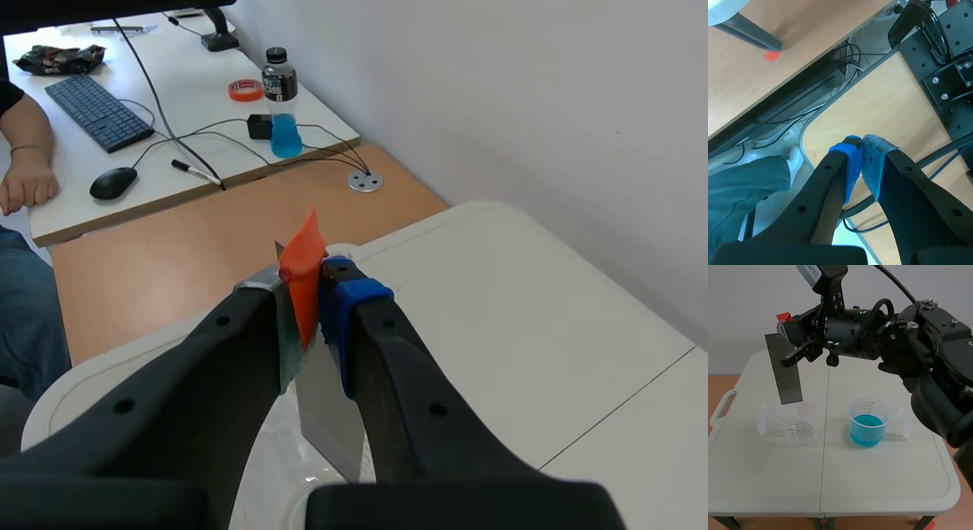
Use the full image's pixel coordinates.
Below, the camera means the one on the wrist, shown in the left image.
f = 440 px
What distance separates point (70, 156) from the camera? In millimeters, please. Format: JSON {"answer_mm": 954}
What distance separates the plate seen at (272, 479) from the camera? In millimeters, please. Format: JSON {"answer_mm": 318}
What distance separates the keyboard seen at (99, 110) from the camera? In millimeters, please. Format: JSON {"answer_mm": 1064}
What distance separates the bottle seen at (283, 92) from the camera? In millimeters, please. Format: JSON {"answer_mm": 862}
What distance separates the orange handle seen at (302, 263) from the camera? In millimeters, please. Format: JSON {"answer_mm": 115}
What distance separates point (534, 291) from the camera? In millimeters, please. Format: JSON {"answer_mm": 446}
